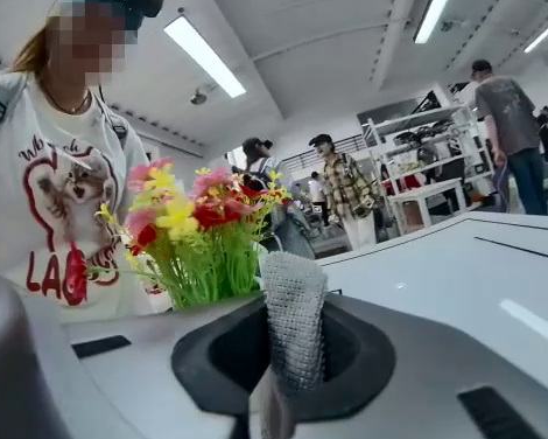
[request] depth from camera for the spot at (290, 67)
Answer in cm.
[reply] 204 cm.
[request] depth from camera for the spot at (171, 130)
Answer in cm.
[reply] 279 cm.
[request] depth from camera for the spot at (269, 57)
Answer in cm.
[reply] 180 cm.
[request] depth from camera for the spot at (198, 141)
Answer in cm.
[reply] 352 cm.
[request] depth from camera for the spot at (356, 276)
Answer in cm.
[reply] 29 cm.
